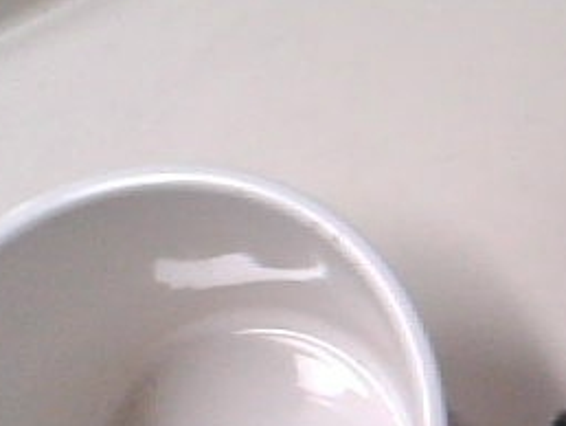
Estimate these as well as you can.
Tell me if point (420, 5) is nearer to the camera than 12 cm.
Answer: no
Tell me if point (312, 407) is nearer to the camera than 50 cm.
Answer: yes
Tell me if point (531, 266) is nearer to the camera than 11 cm.
Answer: no
Tell me if point (527, 295) is nearer to the camera than 10 cm.
Answer: no
Tell me if point (132, 218) is nearer to the camera than 30 cm.
Answer: yes
Tell me if point (391, 216) is nearer to the camera than 17 cm.
Answer: no
